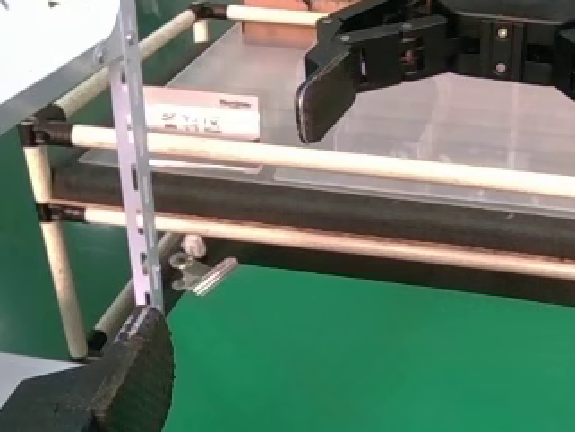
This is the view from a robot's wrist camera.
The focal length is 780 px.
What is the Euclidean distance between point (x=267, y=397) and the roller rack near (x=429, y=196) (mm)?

425 mm

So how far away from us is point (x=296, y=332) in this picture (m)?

0.783 m

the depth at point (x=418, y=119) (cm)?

120.7 cm

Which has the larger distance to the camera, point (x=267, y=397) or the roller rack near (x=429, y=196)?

the roller rack near (x=429, y=196)

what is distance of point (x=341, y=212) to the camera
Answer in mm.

1016 mm

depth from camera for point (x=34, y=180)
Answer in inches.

44.6 in

